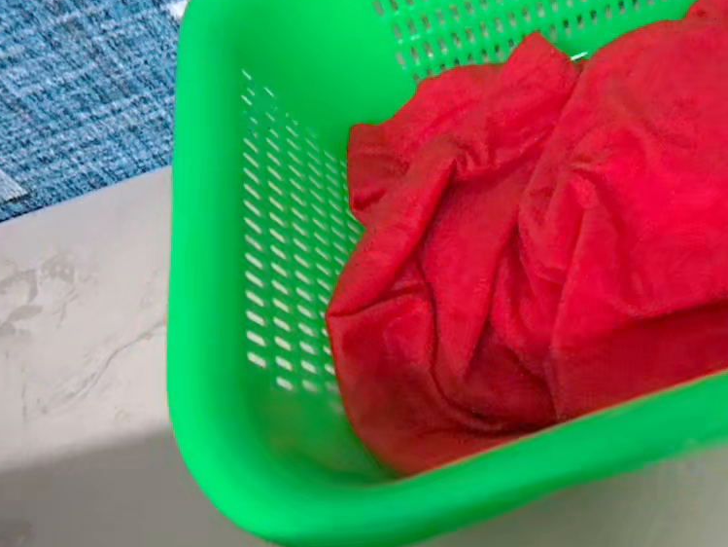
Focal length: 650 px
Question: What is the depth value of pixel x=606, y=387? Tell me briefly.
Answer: From where the picture was taken, pixel x=606, y=387 is about 8.2 inches away.

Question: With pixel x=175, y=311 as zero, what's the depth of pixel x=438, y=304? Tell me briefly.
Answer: The front-to-back separation from pixel x=175, y=311 back to pixel x=438, y=304 is 1.6 inches.

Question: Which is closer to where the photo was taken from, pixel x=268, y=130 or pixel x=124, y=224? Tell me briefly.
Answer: Between pixel x=268, y=130 and pixel x=124, y=224, the one closer to the camera is pixel x=268, y=130.

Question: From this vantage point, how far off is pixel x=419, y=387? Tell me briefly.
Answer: Pixel x=419, y=387 appears at a camera distance of 9.8 inches.

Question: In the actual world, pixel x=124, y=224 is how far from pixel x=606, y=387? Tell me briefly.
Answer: The estimated distance from pixel x=606, y=387 to pixel x=124, y=224 is 11.7 inches.

